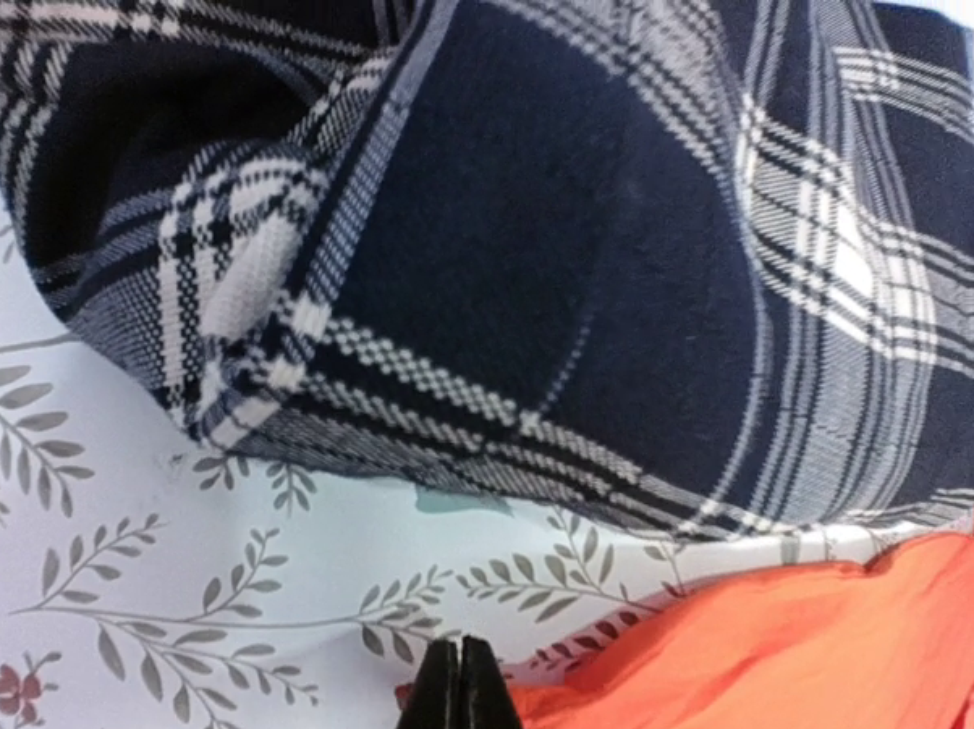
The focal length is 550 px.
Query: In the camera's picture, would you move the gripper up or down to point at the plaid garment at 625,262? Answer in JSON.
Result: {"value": "up"}
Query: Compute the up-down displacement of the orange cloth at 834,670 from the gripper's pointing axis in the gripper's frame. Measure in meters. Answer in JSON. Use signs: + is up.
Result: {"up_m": -0.092}
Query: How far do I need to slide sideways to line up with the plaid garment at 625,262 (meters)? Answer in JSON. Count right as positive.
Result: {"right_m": 0.019}
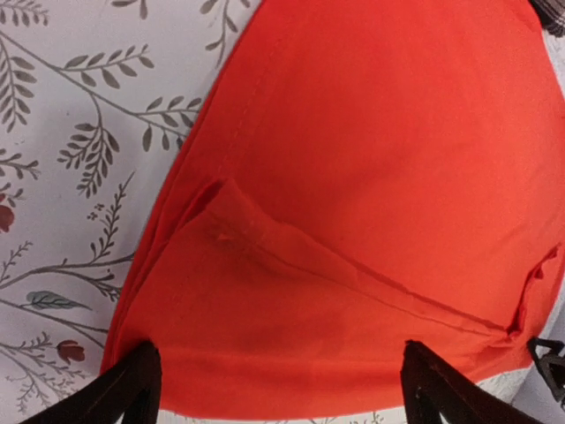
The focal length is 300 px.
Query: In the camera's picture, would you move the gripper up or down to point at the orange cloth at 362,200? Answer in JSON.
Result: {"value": "up"}
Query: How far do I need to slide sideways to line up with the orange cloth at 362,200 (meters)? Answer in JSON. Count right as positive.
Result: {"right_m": 0.034}
